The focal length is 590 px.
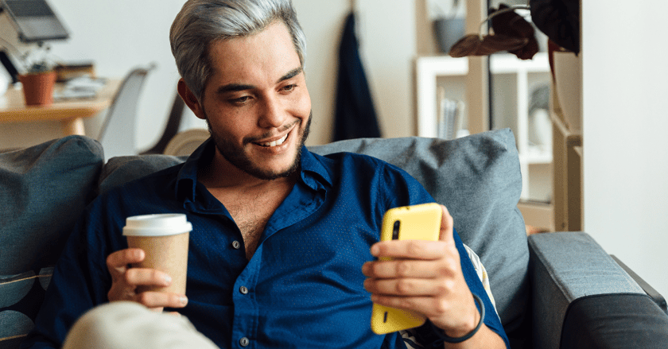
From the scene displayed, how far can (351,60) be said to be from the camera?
4.60 m

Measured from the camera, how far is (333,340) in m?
1.07

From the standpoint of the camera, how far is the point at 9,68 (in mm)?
4238

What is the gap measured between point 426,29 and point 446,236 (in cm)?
353

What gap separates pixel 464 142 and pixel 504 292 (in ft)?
1.18

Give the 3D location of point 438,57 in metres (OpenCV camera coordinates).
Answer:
(0.73, -0.81, 4.06)

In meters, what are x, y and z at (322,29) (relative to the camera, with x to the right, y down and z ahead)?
(-0.09, -1.19, 4.80)

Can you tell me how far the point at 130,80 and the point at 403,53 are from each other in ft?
7.45

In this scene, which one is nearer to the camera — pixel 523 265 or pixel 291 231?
pixel 291 231

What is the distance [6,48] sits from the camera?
4.87 m

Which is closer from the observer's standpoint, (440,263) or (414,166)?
(440,263)

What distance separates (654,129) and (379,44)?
326 centimetres

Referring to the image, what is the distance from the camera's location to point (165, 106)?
17.5 ft

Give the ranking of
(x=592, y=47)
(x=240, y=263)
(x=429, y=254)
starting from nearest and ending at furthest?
(x=429, y=254) < (x=240, y=263) < (x=592, y=47)

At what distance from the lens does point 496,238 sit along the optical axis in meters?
1.32

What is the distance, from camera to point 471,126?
332 cm

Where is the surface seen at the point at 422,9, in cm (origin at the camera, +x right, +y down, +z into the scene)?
(64, -119, 421)

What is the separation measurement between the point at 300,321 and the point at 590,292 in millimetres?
538

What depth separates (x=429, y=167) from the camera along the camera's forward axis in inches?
53.2

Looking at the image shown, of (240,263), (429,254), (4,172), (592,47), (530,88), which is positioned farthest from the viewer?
(530,88)

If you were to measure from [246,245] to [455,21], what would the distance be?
324 cm

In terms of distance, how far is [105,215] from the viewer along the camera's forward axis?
3.84 feet

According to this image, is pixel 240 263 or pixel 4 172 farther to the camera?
pixel 4 172
